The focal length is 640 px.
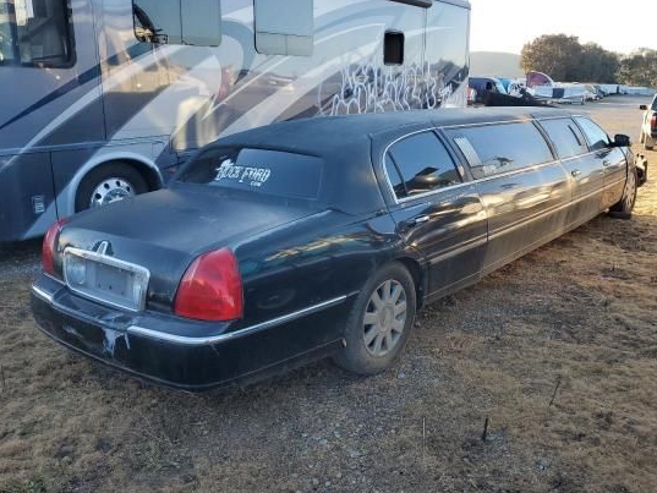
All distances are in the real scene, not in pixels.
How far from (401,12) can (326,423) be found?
7293 mm

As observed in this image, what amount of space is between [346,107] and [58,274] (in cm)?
557

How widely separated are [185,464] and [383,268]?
150cm

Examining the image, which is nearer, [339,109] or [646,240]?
[646,240]

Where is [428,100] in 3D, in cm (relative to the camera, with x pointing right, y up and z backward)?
(160, 233, -1010)

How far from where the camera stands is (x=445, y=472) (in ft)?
9.60

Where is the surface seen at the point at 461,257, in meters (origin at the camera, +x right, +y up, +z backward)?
(0.93, -0.08, -4.39)

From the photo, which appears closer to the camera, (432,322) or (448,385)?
(448,385)

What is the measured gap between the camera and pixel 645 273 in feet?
19.0

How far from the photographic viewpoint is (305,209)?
3550 mm

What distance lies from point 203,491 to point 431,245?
6.72ft

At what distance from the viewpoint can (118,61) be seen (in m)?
6.04

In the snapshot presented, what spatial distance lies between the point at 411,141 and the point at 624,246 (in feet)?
11.9

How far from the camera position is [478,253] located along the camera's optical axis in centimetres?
459

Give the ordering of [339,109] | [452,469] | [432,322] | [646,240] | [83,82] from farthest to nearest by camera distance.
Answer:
[339,109] → [646,240] → [83,82] → [432,322] → [452,469]

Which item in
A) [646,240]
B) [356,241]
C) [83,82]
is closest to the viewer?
[356,241]

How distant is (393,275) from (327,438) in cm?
106

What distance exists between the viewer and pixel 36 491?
281cm

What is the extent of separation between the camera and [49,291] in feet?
11.8

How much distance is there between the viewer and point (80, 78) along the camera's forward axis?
19.1ft

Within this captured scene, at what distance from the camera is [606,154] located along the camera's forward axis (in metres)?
6.86

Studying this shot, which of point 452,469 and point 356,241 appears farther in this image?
point 356,241

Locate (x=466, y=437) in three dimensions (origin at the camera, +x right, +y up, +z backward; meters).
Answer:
(0.70, -0.96, -3.20)
